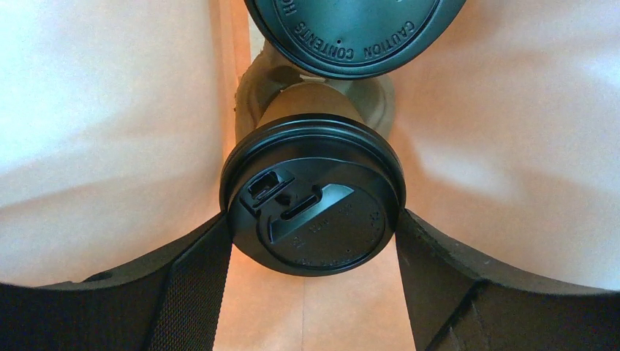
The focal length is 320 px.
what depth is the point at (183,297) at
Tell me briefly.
Roughly 0.088 meters from the viewpoint.
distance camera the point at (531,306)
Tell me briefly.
Roughly 0.054 meters.
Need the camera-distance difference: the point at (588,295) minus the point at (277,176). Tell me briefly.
Roughly -0.083 meters.
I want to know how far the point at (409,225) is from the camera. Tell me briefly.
Close to 0.124 meters.
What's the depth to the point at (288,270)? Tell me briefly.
Around 0.154 meters.
